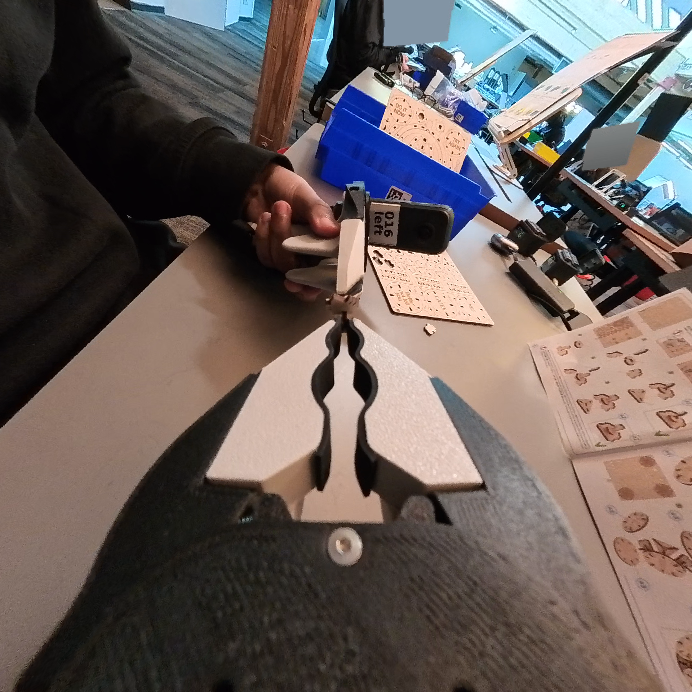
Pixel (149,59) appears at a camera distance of 2.243 m.
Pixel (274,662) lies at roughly 0.038 m from the camera.
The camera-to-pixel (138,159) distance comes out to 0.258 m.
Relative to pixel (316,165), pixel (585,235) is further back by 2.420 m.
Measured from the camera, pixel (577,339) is 0.393 m away.
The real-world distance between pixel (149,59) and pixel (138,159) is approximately 3.150 m.
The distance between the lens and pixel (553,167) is 1.379 m.
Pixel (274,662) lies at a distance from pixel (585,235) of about 3.953 m.
